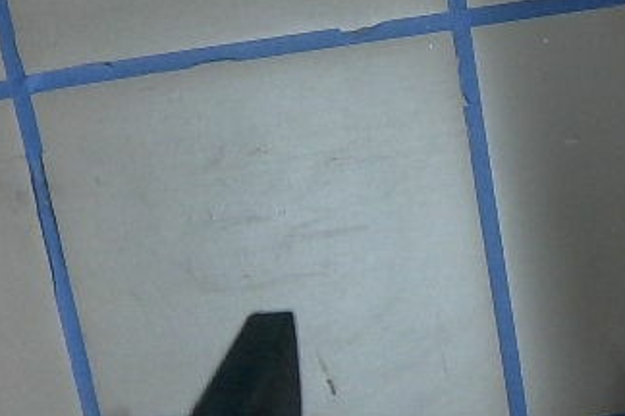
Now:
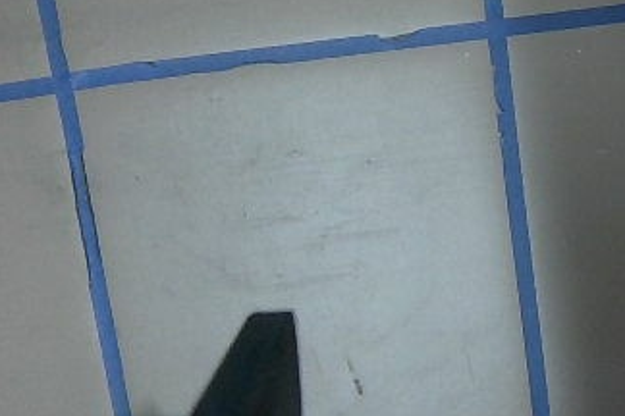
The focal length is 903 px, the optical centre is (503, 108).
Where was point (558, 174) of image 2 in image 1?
[527, 166]
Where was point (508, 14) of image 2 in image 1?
[471, 4]
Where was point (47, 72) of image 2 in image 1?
[1, 75]
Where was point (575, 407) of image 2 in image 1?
[552, 401]
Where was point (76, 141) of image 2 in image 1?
[34, 145]
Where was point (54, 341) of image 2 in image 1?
[20, 349]
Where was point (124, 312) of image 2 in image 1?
[90, 318]
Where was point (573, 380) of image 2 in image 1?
[549, 374]
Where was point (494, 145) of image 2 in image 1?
[462, 138]
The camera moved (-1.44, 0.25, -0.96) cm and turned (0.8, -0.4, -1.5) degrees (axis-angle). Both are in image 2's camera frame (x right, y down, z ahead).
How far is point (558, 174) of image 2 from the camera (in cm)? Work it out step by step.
Match in image 1: (527, 166)
Lens distortion: small
Without the rotation = (527, 166) rotated by (-0.8, 0.4, 1.5) degrees = (532, 179)
Shift in x = 532 − 558 = -26 px
Pixels from centre = 532 − 503 = 29 px
Depth = (focal length × move right − pixels from centre × move ahead) ÷ shift = (903 × (-1.44) − 29 × (-0.96)) ÷ (-26) = (-1300.32 − (-27.84)) ÷ (-26) = -1272.48 ÷ (-26) = 48.9 cm
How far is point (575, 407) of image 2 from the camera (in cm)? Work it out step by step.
Match in image 1: (552, 401)
Lens distortion: small
Without the rotation = (552, 401) rotated by (-0.8, 0.4, 1.5) degrees = (551, 416)
Shift in x = 551 − 575 = -24 px
Pixels from centre = 551 − 503 = 48 px
Depth = (focal length × move right − pixels from centre × move ahead) ÷ shift = (903 × (-1.44) − 48 × (-0.96)) ÷ (-24) = (-1300.32 − (-46.08)) ÷ (-24) = -1254.24 ÷ (-24) = 52.3 cm
